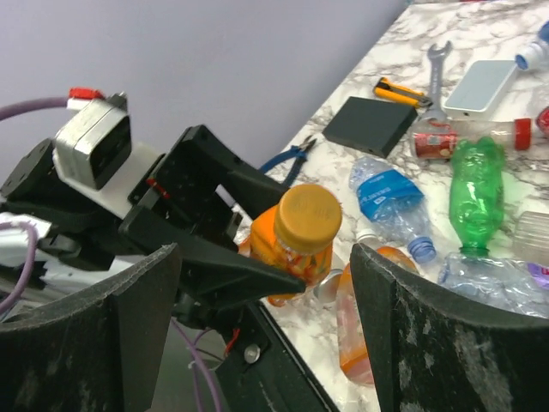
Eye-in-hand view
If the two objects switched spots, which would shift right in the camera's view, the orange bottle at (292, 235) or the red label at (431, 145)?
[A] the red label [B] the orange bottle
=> B
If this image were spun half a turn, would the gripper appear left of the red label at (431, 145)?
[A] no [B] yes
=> A
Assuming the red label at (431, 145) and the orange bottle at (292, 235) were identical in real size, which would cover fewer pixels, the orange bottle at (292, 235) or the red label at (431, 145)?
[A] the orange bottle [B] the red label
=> B
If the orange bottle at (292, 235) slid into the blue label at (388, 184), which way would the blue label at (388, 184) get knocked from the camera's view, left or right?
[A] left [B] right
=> B
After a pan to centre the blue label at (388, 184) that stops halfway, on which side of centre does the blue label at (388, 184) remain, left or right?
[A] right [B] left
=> A
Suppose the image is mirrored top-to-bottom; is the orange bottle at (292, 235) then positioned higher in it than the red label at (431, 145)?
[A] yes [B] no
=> A
